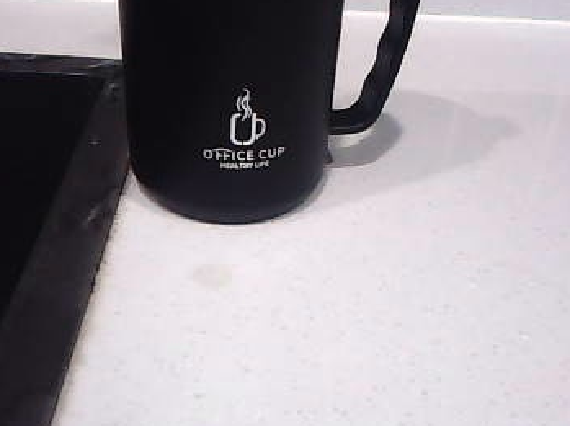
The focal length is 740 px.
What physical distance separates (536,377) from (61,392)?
147 millimetres

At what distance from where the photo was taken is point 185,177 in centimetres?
28.6

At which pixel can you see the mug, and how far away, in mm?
(222, 48), 256 mm

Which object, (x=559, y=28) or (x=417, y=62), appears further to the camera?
(x=559, y=28)

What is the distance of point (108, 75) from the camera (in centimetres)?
39.9

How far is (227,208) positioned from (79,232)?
5.7cm

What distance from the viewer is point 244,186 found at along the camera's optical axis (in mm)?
286

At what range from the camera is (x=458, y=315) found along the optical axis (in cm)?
25.8

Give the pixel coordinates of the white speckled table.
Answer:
[482, 348]

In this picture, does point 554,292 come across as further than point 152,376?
Yes

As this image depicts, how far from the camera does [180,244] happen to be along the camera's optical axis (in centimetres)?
28.5

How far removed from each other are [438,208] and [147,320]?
0.452 feet

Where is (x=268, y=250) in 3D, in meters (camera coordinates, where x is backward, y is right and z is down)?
(-0.285, -0.006, 0.014)

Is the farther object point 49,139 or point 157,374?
point 49,139

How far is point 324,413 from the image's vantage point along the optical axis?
8.53 inches

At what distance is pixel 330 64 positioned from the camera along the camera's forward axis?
0.288 m

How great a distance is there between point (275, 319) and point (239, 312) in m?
0.013

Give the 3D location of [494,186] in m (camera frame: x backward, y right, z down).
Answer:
(-0.336, 0.094, -0.012)

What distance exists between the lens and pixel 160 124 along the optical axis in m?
0.281
